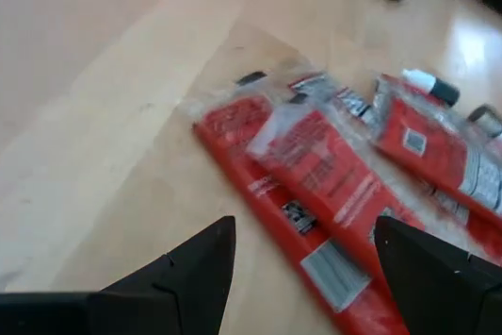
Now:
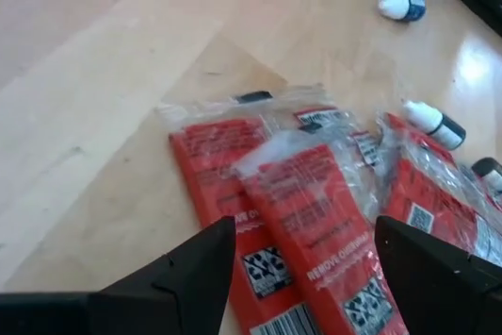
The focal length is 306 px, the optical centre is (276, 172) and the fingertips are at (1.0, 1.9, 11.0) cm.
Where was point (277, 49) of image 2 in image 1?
[288, 26]
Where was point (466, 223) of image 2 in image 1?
[458, 147]
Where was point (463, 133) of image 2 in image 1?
[457, 91]
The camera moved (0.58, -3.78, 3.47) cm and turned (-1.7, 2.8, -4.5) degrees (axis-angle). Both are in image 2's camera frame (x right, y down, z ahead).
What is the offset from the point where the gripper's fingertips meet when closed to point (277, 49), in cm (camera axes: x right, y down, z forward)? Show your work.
In image 1: (288, 26)
Lens distortion: small
Without the rotation = (288, 26) rotated by (1.7, -2.8, 4.5) degrees = (285, 16)
Disparity in y = 16 - 49 = -33 px
Pixels from centre = 16 - 172 = -156 px
Depth = (focal length * move down - pixels from centre * move ahead) / disparity = (306 * (-3.78) - (-156) * 3.47) / (-33) = (-1156.68 - (-541.32)) / (-33) = -615.36 / (-33) = 18.6 cm
Right of the camera = (x - centre x) * depth / focal length = (277 - 276) * 18.6 / 306 = 0.1 cm
Down from the camera = (y - centre y) * depth / focal length = (49 - 172) * 18.6 / 306 = -7.5 cm
Offset = (right, down, depth) - fingertips = (0.1, -7.5, 18.6) - (1.0, 1.9, 11.0) = (-0.9, -9.4, 7.6) cm
Between the fingers? no
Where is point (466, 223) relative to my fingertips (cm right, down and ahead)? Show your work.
In image 1: (458, 147)
Lens distortion: small
Without the rotation = (458, 147) rotated by (1.7, -2.8, 4.5) degrees = (440, 152)
Disparity in y = 152 - 223 = -71 px
Pixels from centre = 152 - 172 = -20 px
Depth = (focal length * move down - pixels from centre * move ahead) / disparity = (306 * (-3.78) - (-20) * 3.47) / (-71) = (-1156.68 - (-69.4)) / (-71) = -1087.28 / (-71) = 15.3 cm
Right of the camera = (x - centre x) * depth / focal length = (466 - 276) * 15.3 / 306 = 9.5 cm
Down from the camera = (y - centre y) * depth / focal length = (223 - 172) * 15.3 / 306 = 2.6 cm
Offset = (right, down, depth) - fingertips = (9.5, 2.6, 15.3) - (1.0, 1.9, 11.0) = (8.5, 0.7, 4.3) cm
Between the fingers? no
